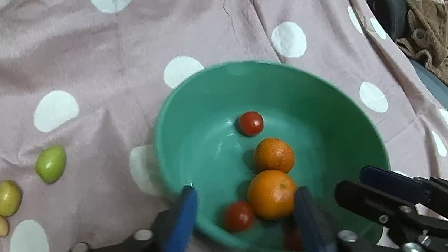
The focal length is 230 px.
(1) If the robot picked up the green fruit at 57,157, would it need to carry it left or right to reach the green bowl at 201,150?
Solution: right
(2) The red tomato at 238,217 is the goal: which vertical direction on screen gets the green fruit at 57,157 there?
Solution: down
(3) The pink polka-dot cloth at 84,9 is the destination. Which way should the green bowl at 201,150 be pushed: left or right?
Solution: left
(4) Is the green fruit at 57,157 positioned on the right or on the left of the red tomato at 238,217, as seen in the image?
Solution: left
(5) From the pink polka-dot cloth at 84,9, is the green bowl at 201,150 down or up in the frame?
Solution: down
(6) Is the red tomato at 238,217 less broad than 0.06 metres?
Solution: Yep
